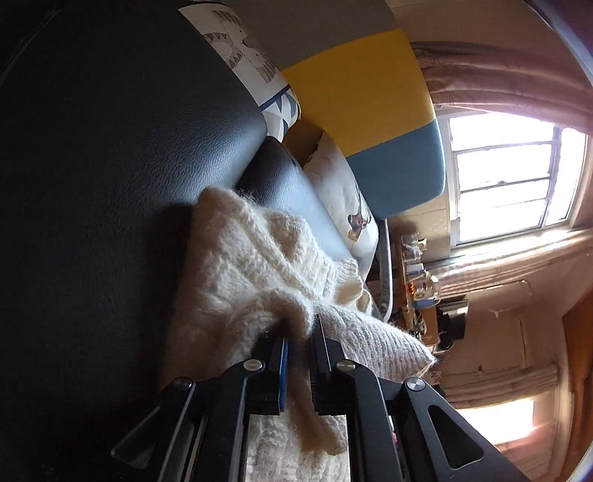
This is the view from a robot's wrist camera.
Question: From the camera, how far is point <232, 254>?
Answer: Approximately 4.8 inches

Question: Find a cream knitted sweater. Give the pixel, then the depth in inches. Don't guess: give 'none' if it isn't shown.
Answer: <245, 267>, 4.9 inches

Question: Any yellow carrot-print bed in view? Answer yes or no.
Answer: No

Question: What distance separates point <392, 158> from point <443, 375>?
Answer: Approximately 114.7 inches

